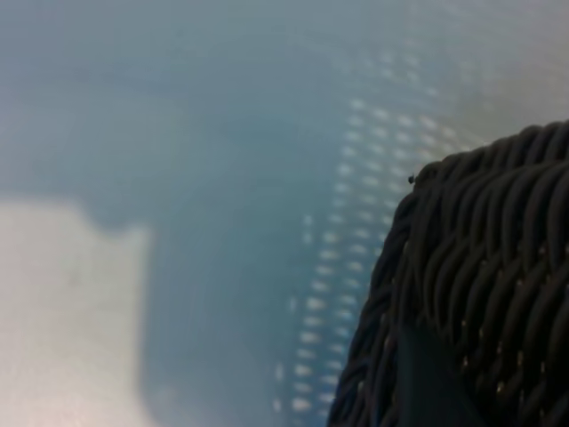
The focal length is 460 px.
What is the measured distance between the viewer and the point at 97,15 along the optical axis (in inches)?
5.89

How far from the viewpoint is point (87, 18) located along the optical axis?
14.9cm

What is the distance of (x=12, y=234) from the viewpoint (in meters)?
0.152

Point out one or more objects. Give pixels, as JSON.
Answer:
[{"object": "basket", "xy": [481, 248]}]

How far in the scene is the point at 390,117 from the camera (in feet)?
0.633

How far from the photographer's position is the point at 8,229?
0.495 ft
